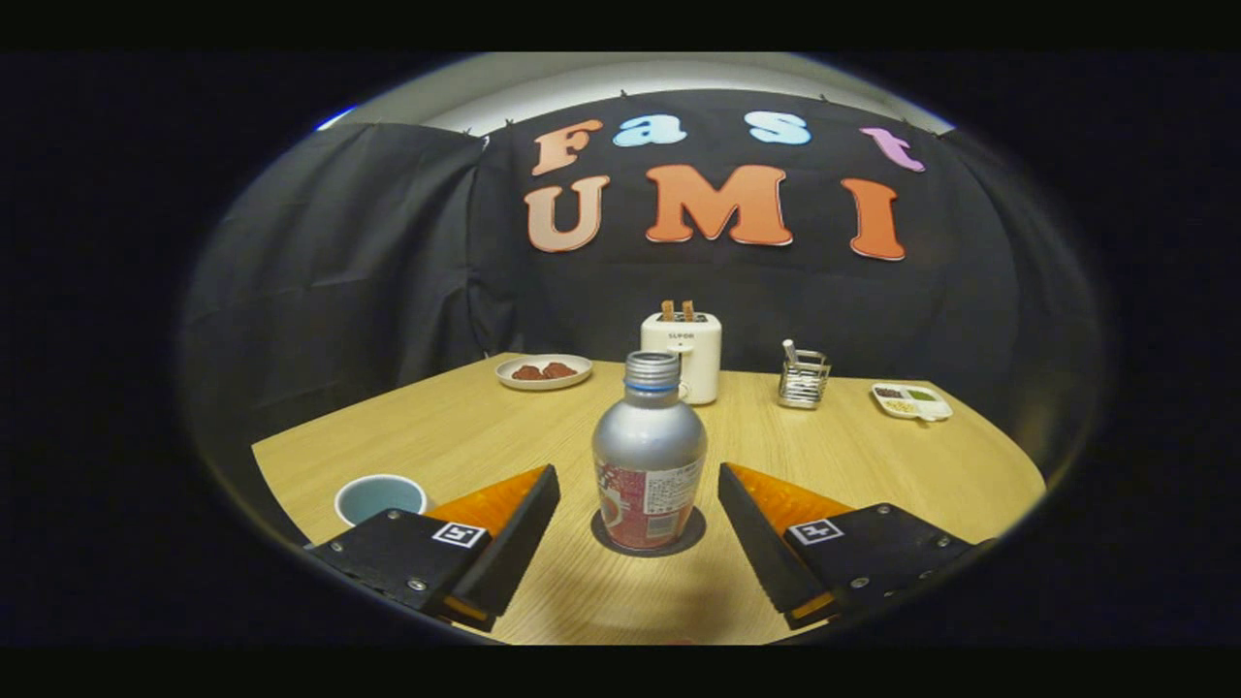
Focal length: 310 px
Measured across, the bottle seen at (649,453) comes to 7.0 cm.
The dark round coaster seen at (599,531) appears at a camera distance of 23.8 cm.
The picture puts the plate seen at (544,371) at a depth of 68.9 cm.
